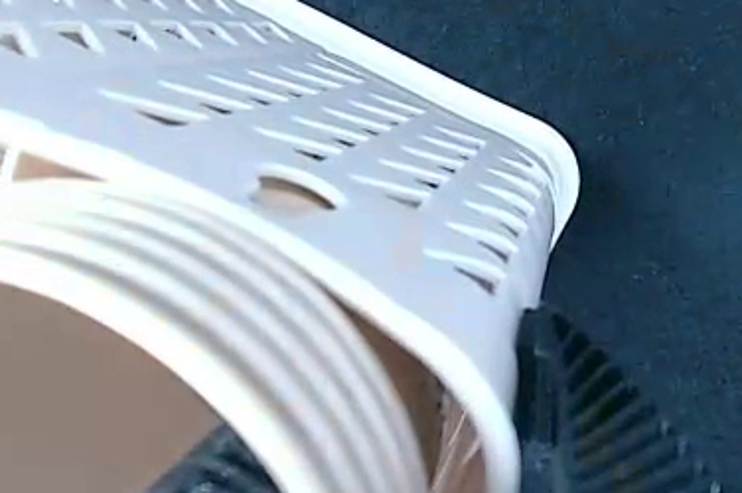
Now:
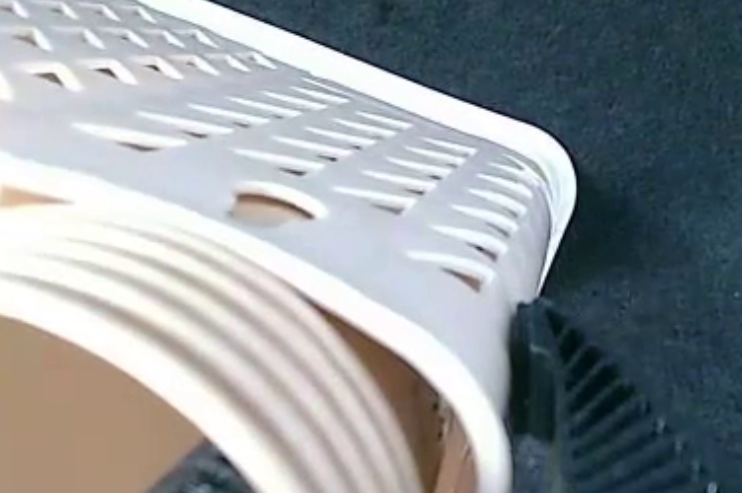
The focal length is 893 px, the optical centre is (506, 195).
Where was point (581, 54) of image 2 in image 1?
[583, 42]
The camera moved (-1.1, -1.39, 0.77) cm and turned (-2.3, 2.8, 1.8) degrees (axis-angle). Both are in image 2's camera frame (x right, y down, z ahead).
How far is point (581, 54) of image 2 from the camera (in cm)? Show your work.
In image 1: (583, 42)
Lens distortion: small
Corrected for the turn = (583, 42) rotated by (2.3, -2.8, -1.8) degrees = (534, 4)
Shift in y = 4 - 54 = -50 px
Pixels from centre = 4 - 195 = -191 px
Depth = (focal length * move down - pixels from centre * move ahead) / shift = (893 * (-1.39) - (-191) * 0.77) / (-50) = (-1241.27 - (-147.07)) / (-50) = -1094.2 / (-50) = 21.9 cm
